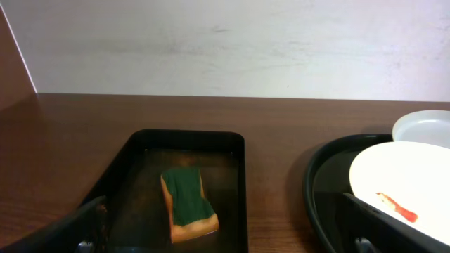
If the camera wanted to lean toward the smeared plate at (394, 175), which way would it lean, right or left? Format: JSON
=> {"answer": "right"}
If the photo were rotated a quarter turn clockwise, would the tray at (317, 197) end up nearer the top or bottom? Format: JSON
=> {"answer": "bottom"}
